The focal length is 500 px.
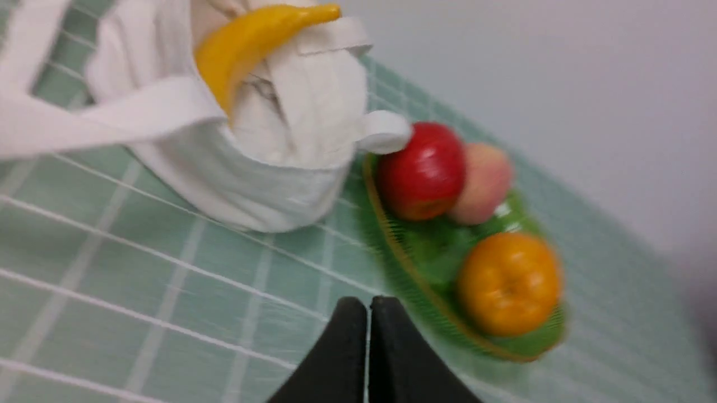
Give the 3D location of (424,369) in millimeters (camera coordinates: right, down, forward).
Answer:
(10, 27, 83)

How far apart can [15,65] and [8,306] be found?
149mm

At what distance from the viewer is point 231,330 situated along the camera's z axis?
0.27m

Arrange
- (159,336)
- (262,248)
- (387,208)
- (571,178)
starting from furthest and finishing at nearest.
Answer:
1. (571,178)
2. (387,208)
3. (262,248)
4. (159,336)

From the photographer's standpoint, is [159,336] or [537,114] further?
[537,114]

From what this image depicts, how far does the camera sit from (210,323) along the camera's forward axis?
269 mm

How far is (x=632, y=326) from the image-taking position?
0.65 meters

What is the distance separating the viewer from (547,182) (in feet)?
2.46

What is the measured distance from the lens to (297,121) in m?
0.41

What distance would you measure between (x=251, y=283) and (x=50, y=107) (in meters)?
0.14

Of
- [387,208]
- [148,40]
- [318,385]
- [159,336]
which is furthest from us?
[387,208]

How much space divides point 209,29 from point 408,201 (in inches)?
7.91

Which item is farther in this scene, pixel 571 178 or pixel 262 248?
pixel 571 178

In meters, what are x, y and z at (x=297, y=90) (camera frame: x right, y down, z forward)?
(-0.051, -0.096, 0.412)

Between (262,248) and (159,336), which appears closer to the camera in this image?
(159,336)

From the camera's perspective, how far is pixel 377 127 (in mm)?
361

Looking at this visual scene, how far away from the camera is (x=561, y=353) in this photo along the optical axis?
49.2 cm

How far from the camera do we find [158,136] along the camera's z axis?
0.690 ft

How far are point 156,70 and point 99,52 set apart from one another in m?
0.04

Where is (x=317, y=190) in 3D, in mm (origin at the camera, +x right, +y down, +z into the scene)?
(-24, -10, 276)

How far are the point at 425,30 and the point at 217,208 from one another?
1.308ft

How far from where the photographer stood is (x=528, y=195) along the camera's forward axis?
2.220 ft

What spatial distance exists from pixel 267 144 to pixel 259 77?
0.192ft
